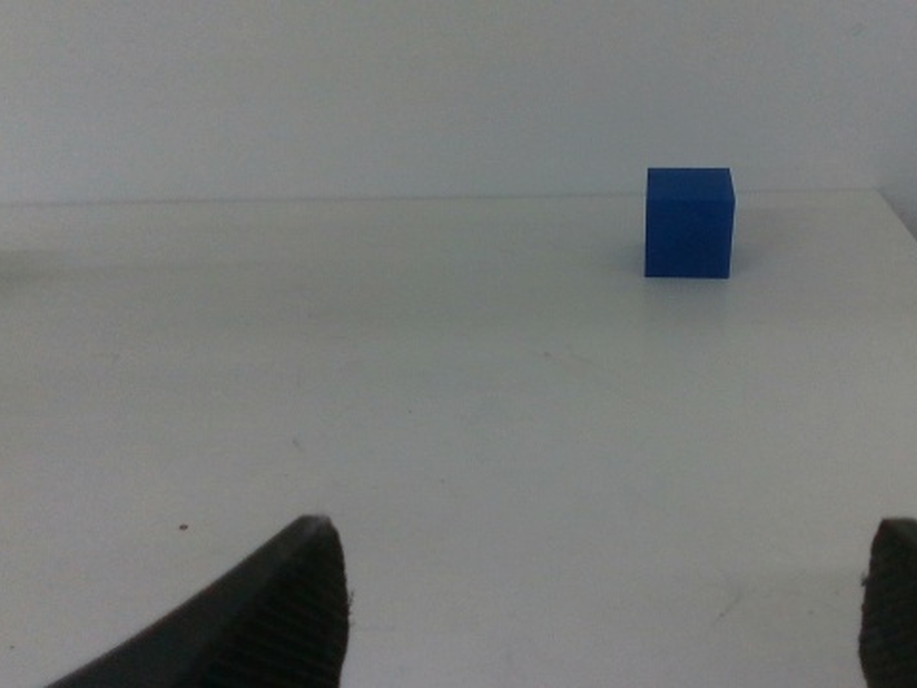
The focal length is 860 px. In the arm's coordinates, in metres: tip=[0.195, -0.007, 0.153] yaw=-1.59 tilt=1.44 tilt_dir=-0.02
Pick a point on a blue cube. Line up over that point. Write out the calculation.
Blue cube: at (690, 222)
Spot straight below the gripper: below the picture
Error right in the picture ~ 0.066 m
Error up in the picture ~ 0.384 m
Picture right, in the arm's axes = (cos(yaw), sin(yaw)) = (cos(-1.59), sin(-1.59)) = (-0.019, -1.000)
Picture up, in the arm's axes = (-sin(yaw), cos(yaw)) = (1.000, -0.019)
Move = error right * picture right + error up * picture up = 0.066 * (-0.019, -1.000) + 0.384 * (1.000, -0.019) = (0.383, -0.073) m
Goal = tip + move = (0.195, -0.007) + (0.383, -0.073) = (0.578, -0.080) m
Length of the move = sqrt(0.383**2 + (-0.073)**2) = 0.390 m
Lined up before moving (within 0.02 m)? 0.390 >= 0.02, so no
